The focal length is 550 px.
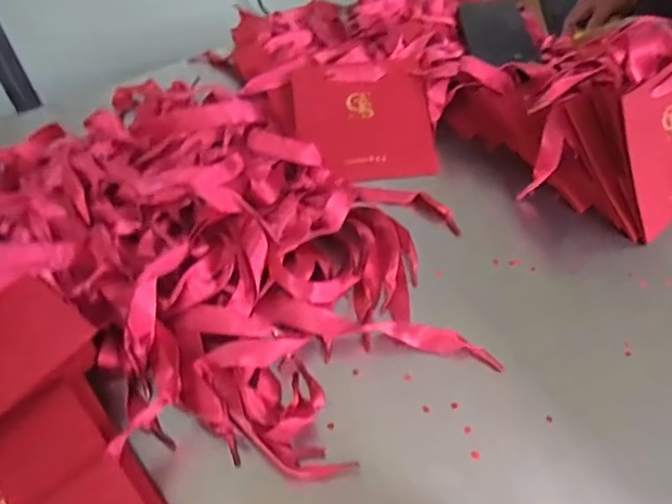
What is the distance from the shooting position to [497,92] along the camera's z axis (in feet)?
1.777

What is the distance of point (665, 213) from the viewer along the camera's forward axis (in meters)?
0.502

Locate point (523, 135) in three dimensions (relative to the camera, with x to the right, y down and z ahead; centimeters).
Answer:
(18.5, -11.5, 53.0)

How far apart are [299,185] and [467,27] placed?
298mm

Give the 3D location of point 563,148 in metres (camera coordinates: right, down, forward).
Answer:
(0.214, -0.097, 0.503)

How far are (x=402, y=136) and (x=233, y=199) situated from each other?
213mm

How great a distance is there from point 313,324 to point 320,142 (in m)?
0.225

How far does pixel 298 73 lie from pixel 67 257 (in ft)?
1.002

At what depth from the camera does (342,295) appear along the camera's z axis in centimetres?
44.9

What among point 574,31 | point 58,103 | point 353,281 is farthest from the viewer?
point 58,103

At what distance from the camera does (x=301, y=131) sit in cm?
57.2

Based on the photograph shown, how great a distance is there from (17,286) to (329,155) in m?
0.310

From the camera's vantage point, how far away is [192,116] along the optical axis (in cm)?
54.3

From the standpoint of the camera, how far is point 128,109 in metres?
0.634

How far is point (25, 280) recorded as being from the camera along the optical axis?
380mm

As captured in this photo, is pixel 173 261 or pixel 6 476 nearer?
pixel 6 476

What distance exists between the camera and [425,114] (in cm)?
57.9

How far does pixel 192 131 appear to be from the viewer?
0.538 metres

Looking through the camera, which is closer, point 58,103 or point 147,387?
point 147,387

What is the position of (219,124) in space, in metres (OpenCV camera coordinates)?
(-0.113, -0.124, 0.534)

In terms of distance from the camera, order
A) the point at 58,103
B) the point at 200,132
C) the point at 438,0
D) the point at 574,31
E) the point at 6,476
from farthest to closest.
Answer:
the point at 58,103 → the point at 574,31 → the point at 438,0 → the point at 200,132 → the point at 6,476

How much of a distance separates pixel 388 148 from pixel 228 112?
0.168m

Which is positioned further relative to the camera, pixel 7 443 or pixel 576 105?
pixel 576 105
